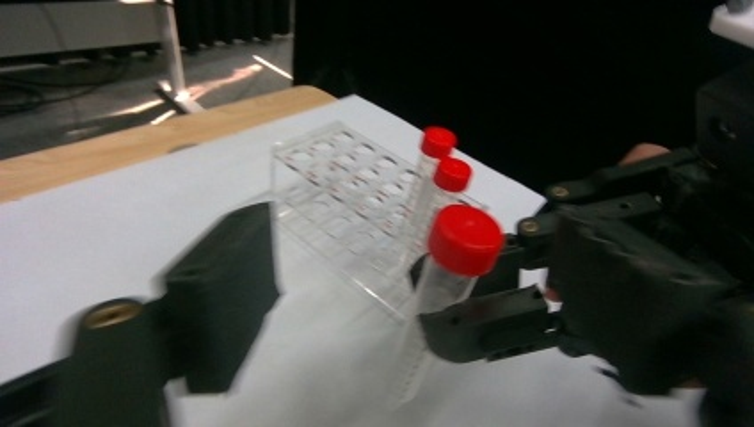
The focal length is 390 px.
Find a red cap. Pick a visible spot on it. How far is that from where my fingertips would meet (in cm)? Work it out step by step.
Where the fingertips would meet: pixel (409, 239), depth ≈ 11.4 cm
Red cap: pixel (466, 237), depth ≈ 10.7 cm
Ahead = object depth − fingertip depth = 10.7 − 11.4 = -0.7 cm
Right of the fingertips ≈ 1.5 cm
Down from the fingertips ≈ -0.1 cm
Distance = √(ahead² + right² + down²) = √((-0.7)² + 1.5² + (-0.1)²) = 1.7 cm
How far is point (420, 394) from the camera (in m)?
0.245
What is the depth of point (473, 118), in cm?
107.4
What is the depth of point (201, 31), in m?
2.029
